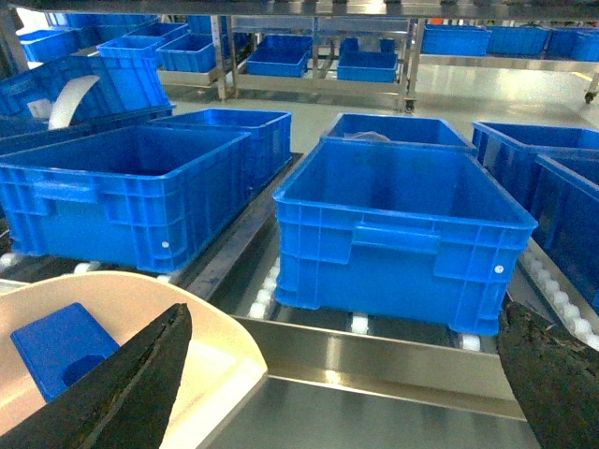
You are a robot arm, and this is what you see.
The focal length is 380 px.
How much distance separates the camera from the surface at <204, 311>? Approximately 28.5 centimetres.
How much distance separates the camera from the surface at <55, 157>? Approximately 70.2 centimetres.
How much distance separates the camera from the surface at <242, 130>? Approximately 93.8 centimetres.
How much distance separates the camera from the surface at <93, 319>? Approximately 27.8 centimetres.
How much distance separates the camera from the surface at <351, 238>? Approximately 47.6 centimetres.
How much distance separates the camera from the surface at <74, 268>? Approximately 65.3 centimetres.
